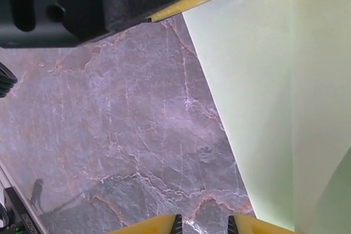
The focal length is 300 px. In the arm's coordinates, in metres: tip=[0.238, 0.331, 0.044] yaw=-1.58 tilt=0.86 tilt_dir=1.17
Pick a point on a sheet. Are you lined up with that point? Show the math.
Sheet: at (326, 85)
Where the gripper would land, going straight down: (259, 200)
Error right in the picture ≈ 0.023 m
Error up in the picture ≈ 0.043 m
Picture right, in the arm's axes = (cos(yaw), sin(yaw)) = (cos(-1.58), sin(-1.58)) = (-0.009, -1.000)
Picture up, in the arm's axes = (-sin(yaw), cos(yaw)) = (1.000, -0.009)
Move = error right × picture right + error up × picture up = 0.023 × (-0.009, -1.000) + 0.043 × (1.000, -0.009) = (0.043, -0.023) m
Target = tip + move = (0.238, 0.331) + (0.043, -0.023) = (0.281, 0.308) m
Distance to move = √(0.043² + (-0.023)²) = 0.049 m
Lined up (within 0.02 m)? 0.049 ≥ 0.02, so no
